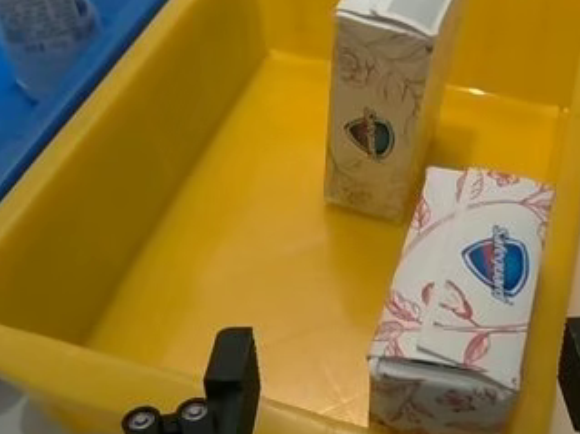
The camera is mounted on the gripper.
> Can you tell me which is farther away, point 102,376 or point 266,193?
point 266,193
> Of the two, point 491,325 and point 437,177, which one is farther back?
point 437,177
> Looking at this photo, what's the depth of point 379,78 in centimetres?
about 24.8 cm
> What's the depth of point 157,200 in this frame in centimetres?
about 30.9 cm
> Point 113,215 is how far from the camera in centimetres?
about 28.1 cm
